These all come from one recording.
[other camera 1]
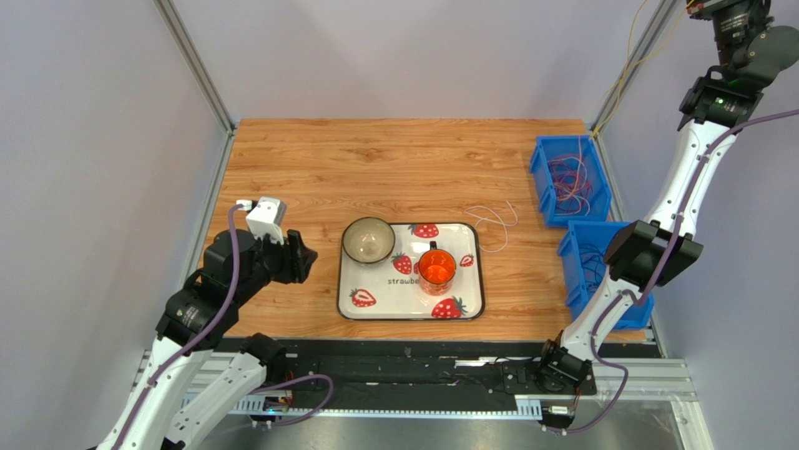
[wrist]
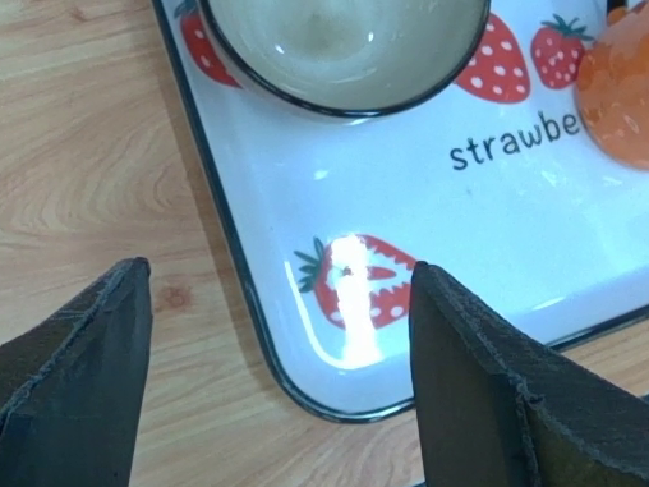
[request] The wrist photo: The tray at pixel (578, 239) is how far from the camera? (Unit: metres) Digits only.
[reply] 0.431
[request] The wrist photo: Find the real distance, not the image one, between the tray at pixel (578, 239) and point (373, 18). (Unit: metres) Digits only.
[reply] 0.153
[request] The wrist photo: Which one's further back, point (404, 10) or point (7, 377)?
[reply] point (404, 10)
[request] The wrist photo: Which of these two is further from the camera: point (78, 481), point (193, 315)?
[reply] point (193, 315)
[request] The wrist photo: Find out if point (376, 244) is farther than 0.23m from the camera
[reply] yes
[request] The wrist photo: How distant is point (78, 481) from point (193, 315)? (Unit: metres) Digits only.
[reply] 0.286
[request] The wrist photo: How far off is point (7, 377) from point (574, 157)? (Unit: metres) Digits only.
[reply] 0.388
